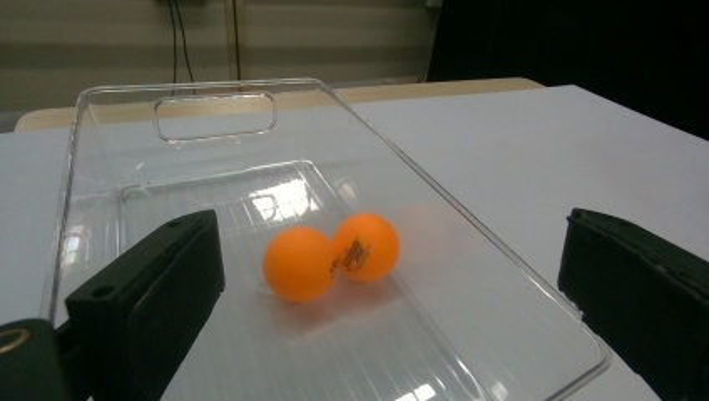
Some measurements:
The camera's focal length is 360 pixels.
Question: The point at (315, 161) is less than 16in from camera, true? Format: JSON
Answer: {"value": true}

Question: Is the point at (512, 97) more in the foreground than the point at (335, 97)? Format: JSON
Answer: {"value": false}

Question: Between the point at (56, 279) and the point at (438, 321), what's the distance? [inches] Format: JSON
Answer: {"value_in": 7.1}

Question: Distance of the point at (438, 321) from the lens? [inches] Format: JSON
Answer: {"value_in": 8.4}

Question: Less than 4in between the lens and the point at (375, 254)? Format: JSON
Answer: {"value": false}

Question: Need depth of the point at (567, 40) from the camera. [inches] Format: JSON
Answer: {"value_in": 42.4}

